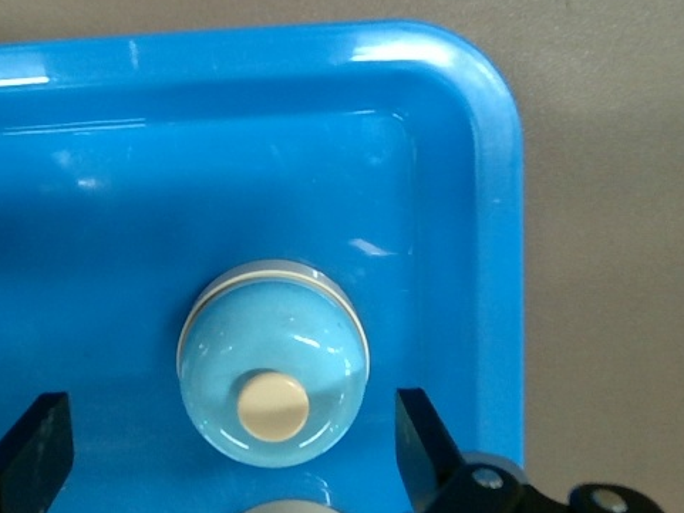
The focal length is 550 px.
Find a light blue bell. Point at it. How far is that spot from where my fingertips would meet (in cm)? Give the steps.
Where the fingertips would meet: pixel (232, 399), depth ≈ 16.4 cm
Light blue bell: pixel (273, 384), depth ≈ 15.5 cm
Ahead = object depth - fingertip depth = 15.5 - 16.4 = -0.9 cm
Right of the fingertips ≈ 1.2 cm
Down from the fingertips ≈ -0.8 cm
Total distance = √(ahead² + right² + down²) = √((-0.9)² + 1.2² + (-0.8)²) = 1.7 cm
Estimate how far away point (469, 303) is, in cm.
16.5
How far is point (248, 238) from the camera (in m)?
0.189
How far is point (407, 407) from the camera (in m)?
0.136
